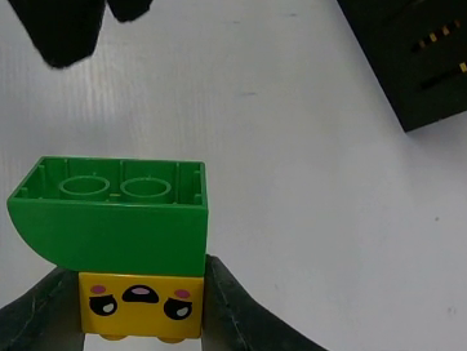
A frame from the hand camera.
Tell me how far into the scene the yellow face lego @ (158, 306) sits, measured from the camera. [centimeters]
That's 13.0 cm.
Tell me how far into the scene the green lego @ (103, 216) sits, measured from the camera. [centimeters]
That's 12.0 cm.
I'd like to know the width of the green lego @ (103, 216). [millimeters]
47 mm or so.
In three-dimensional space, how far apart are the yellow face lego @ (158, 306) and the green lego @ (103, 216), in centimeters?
About 2.9 cm.
